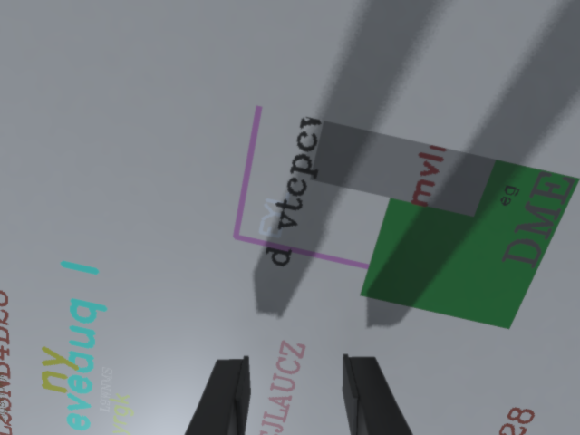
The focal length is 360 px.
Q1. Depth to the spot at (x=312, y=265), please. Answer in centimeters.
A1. I'd estimate 9.8 cm.

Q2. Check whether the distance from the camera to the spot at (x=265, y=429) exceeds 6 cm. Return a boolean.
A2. True

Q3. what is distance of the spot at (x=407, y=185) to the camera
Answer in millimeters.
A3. Its depth is about 90 mm.

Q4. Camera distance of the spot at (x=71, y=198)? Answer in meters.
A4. I'd say 0.097 m.

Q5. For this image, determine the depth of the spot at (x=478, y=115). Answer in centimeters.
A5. 8.4 cm.

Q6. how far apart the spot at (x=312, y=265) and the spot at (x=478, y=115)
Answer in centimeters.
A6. Straight line: 5.4 cm.

